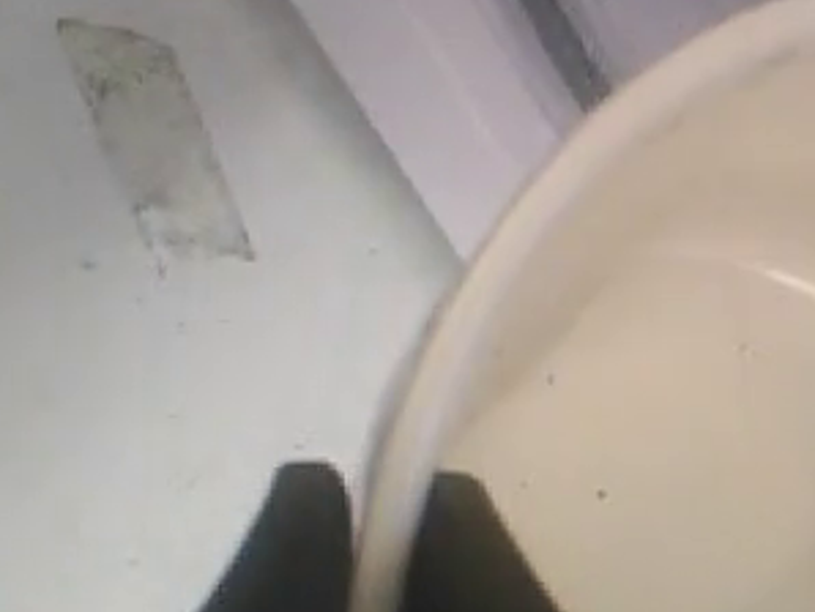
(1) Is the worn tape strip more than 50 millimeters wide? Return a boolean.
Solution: False
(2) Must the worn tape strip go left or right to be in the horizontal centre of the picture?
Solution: Right
